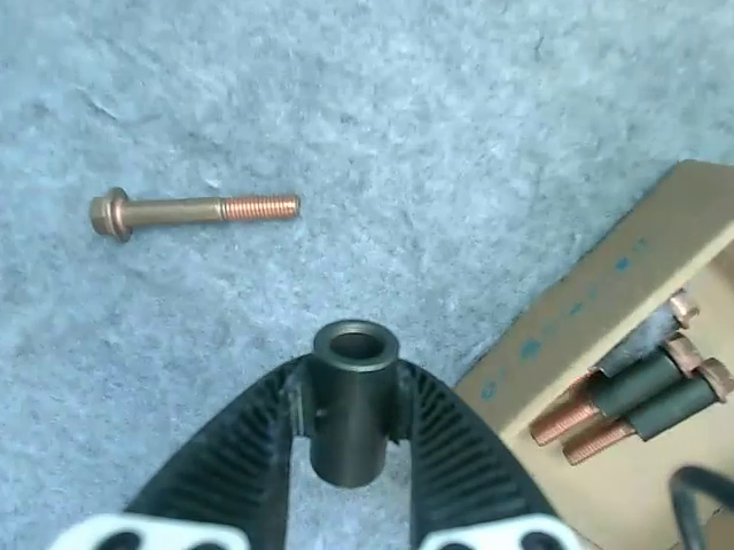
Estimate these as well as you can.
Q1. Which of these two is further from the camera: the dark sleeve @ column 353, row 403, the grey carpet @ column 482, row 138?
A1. grey carpet

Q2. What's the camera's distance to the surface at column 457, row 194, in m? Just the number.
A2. 0.202

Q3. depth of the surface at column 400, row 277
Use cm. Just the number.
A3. 21.2

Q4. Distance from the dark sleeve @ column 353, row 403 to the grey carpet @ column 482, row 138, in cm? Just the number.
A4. 12.3

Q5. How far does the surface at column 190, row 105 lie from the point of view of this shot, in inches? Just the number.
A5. 7.5

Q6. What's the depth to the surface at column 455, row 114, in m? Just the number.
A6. 0.192

